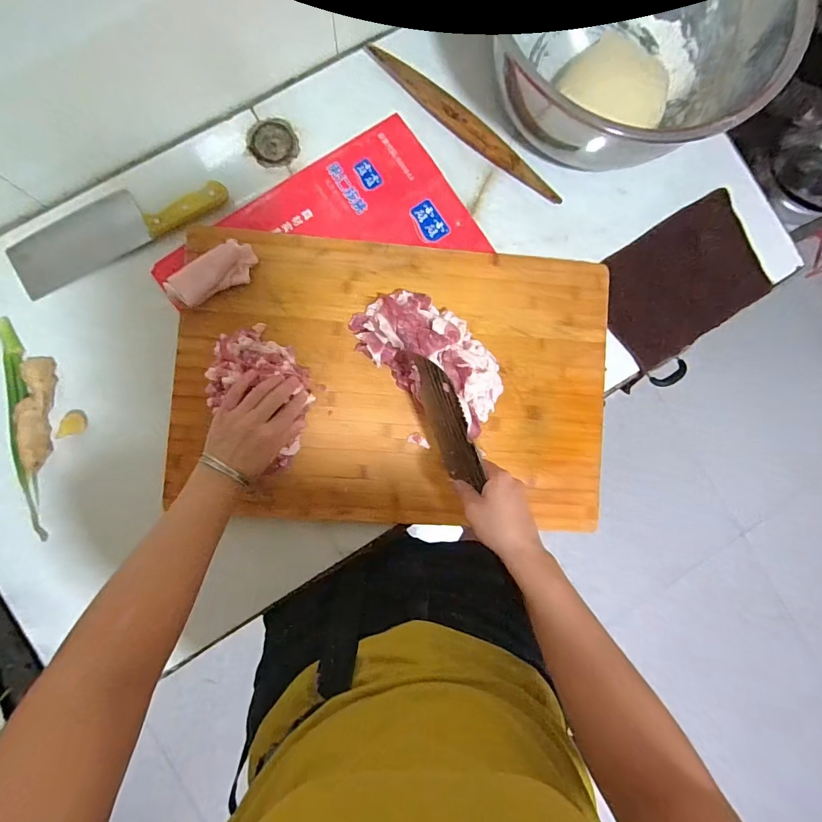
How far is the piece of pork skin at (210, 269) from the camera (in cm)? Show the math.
Endpoints: (166, 295), (255, 253)
Actual size ≈ 12.2 cm
Apparent size = √((255 − 166)² + (295 − 253)²) = 98 px
Focal length ≈ 430 px
Distance = focal length × actual size / apparent size = 430 × 12.2 / 98 = 53.5 cm
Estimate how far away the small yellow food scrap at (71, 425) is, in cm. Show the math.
Endpoints: (58, 425), (88, 425)
Actual size ≈ 3.8 cm
Apparent size = 88 − 58 = 30 px
Distance = focal length × actual size / apparent size = 430 × 3.8 / 30 = 54.5 cm
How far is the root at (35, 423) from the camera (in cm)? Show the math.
Endpoints: (38, 356), (30, 476)
Actual size ≈ 15.1 cm
Apparent size = √((38 − 30)² + (476 − 356)²) = 120 px
Distance = focal length × actual size / apparent size = 430 × 15.1 / 120 = 54.1 cm
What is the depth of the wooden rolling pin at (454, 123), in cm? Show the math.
Endpoints: (368, 45), (560, 204)
Actual size ≈ 34.7 cm
Apparent size = √((560 − 368)² + (204 − 45)²) = 249 px
Distance = focal length × actual size / apparent size = 430 × 34.7 / 249 = 59.9 cm
